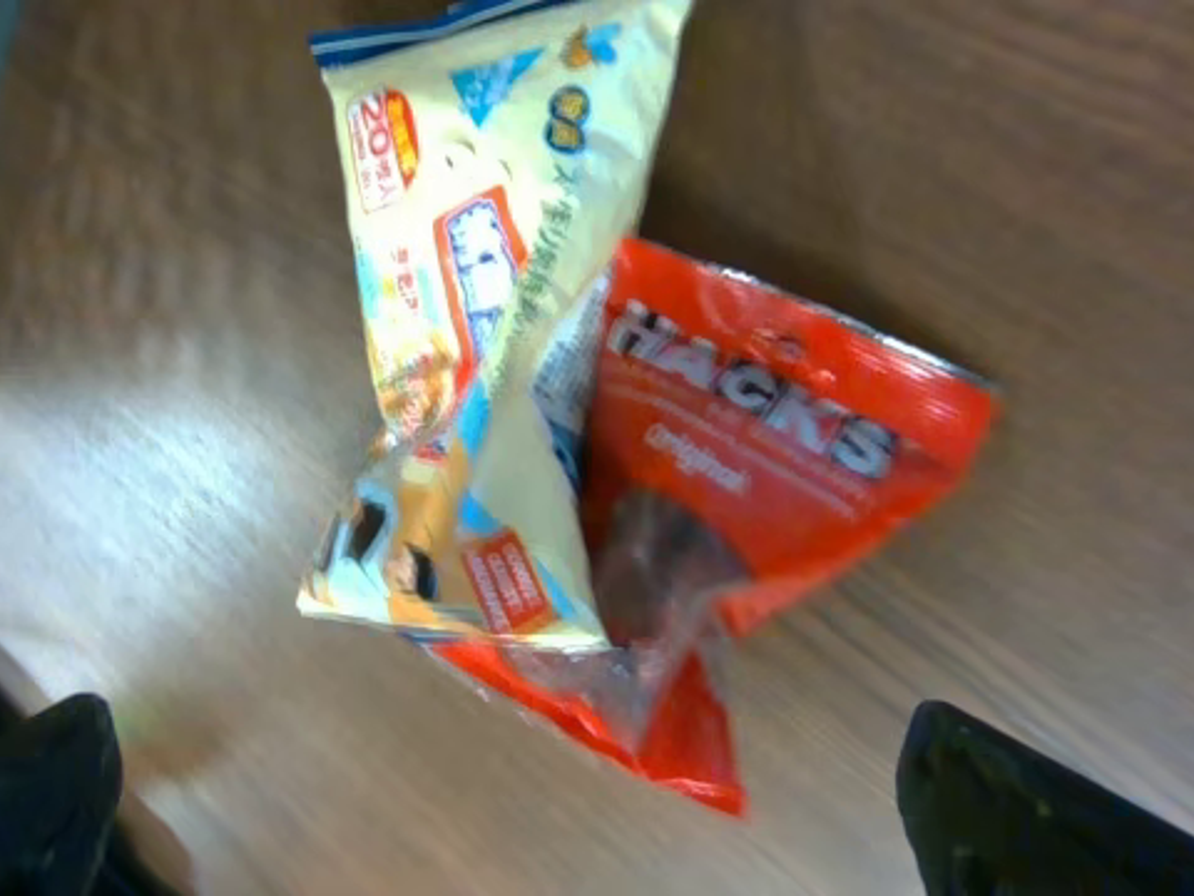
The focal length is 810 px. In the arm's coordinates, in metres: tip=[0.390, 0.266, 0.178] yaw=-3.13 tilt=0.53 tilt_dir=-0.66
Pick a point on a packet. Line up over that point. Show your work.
Packet: at (787, 431)
Where the gripper would land: (717, 527)
Gap right in the image ~ 0.015 m
Gap up in the image ~ 0.025 m
Image right, in the arm's axes = (cos(yaw), sin(yaw)) = (cos(-3.13), sin(-3.13)) = (-1.000, -0.012)
Image up, in the arm's axes = (-sin(yaw), cos(yaw)) = (0.012, -1.000)
Move = gap right * image right + gap up * image up = 0.015 * (-1.000, -0.012) + 0.025 * (0.012, -1.000) = (-0.015, -0.025) m
New position = tip + move = (0.390, 0.266) + (-0.015, -0.025) = (0.375, 0.241) m
Length of the move = sqrt((-0.015)**2 + (-0.025)**2) = 0.029 m
Already lined up (within 0.02 m)? 0.029 >= 0.02, so no
